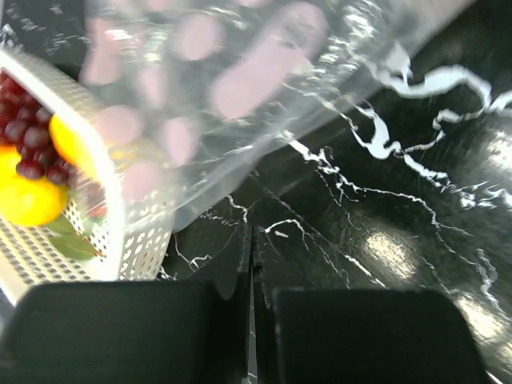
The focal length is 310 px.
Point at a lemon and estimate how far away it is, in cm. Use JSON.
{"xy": [30, 203], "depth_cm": 34.7}
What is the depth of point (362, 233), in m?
0.212
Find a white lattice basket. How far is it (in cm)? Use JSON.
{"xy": [132, 240], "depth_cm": 23.0}
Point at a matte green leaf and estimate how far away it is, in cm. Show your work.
Location: (72, 246)
Opposite edges: (66, 256), (78, 237)
Span in the image = √((78 - 66)² + (256 - 237)²) = 22 px
True span ≈ 2.7 cm
Distance = focal length · true span / span in the image = 310 · 2.7 / 22 = 38.0 cm
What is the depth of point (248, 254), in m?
0.105
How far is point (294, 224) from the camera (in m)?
0.238
